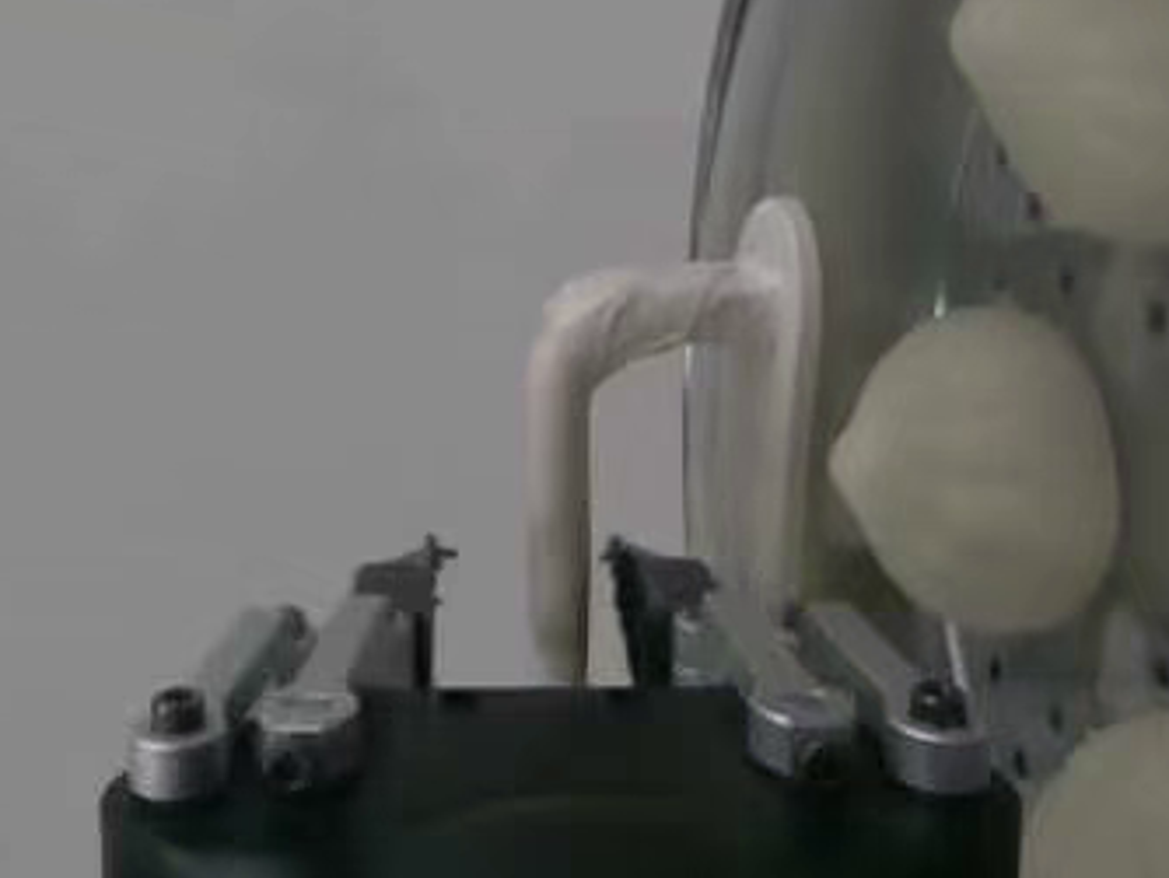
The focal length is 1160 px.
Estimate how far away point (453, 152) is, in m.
0.481
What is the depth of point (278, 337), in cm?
48.1
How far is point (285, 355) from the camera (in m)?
0.482
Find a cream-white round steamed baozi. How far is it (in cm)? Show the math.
Pixel: (974, 477)
Edges: (909, 332), (1067, 616)
Apparent size = sqrt((1067 - 909)^2 + (616 - 332)^2) = 325 px
Real size: about 7.1 cm
Depth = focal length * real size / apparent size = 1160 * 7.1 / 325 = 25.3 cm
